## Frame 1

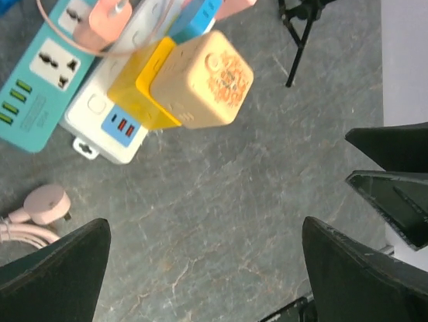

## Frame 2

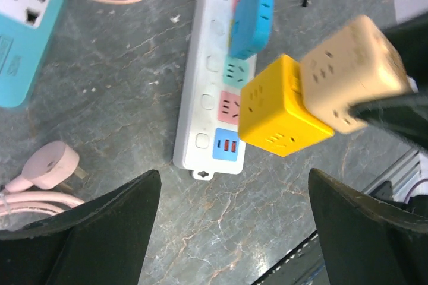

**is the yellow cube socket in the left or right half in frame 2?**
right

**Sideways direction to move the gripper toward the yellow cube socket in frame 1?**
left

